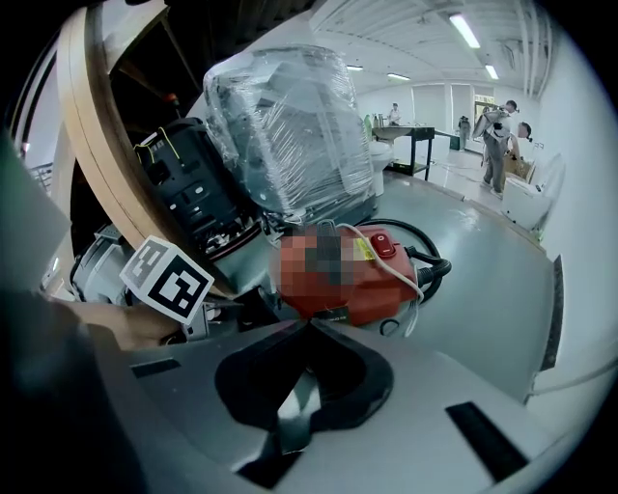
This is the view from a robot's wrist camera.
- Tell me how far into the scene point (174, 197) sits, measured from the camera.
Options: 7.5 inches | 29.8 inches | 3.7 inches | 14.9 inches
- 29.8 inches
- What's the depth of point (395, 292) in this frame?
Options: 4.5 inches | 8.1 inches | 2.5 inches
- 8.1 inches
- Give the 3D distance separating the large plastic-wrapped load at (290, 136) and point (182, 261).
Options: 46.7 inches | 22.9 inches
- 22.9 inches
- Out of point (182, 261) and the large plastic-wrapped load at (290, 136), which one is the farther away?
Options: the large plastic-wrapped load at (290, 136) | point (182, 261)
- the large plastic-wrapped load at (290, 136)
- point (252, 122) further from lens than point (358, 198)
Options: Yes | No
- No
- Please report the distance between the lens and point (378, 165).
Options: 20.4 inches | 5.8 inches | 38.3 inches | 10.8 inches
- 38.3 inches
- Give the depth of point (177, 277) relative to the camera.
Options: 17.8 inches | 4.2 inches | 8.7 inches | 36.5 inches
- 4.2 inches
